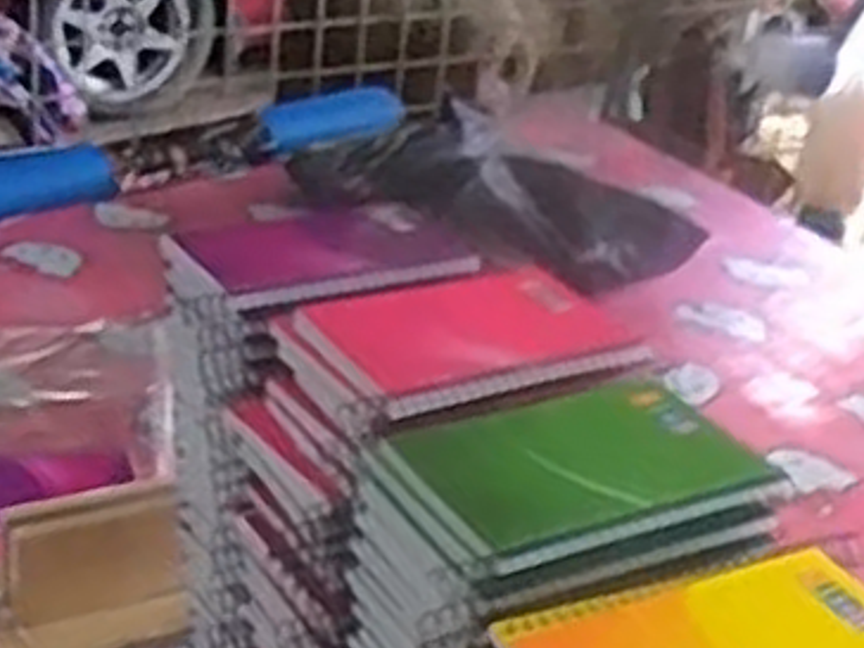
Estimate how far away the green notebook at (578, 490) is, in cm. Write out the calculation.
Edges: (376, 450), (783, 479)
Real size ≈ 15.3 cm
Size in pixels = √((783 − 376)² + (479 − 450)²) = 408 px
Focal length ≈ 1510 px
Depth = focal length × real size ÷ size in pixels = 1510 × 15.3 ÷ 408 = 56.6 cm
